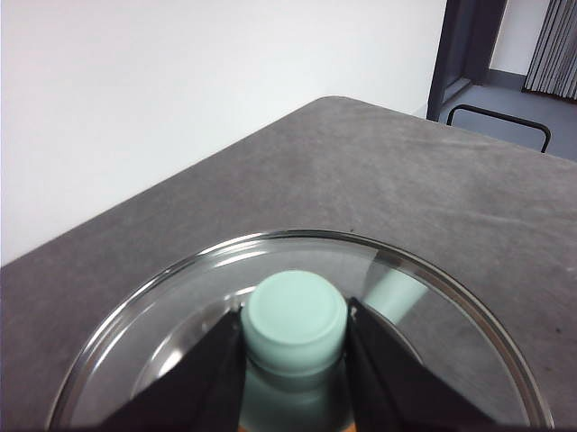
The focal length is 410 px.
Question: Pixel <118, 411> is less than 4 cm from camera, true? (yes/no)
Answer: No.

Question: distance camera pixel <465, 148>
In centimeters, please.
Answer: Close to 70.4 cm.

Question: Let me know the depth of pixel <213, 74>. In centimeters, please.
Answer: Its depth is about 62.2 cm.

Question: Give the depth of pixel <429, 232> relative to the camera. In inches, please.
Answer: Estimated at 20.8 in.

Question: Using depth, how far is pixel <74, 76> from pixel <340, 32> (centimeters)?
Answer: Around 55.4 cm.

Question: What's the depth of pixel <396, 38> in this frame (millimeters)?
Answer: Around 1046 mm.

